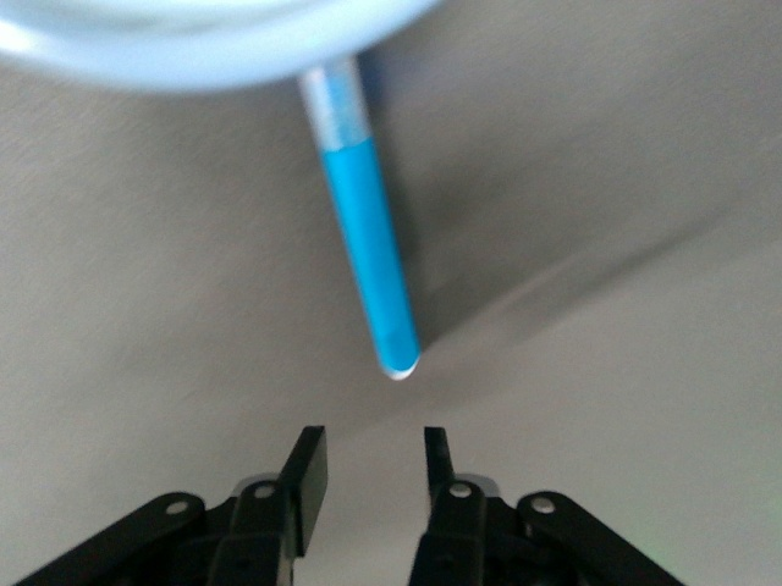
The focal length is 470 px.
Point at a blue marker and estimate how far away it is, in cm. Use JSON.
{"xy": [332, 92], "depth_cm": 13.6}
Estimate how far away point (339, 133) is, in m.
0.14
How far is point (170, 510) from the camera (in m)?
0.11
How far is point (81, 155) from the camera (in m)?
0.15
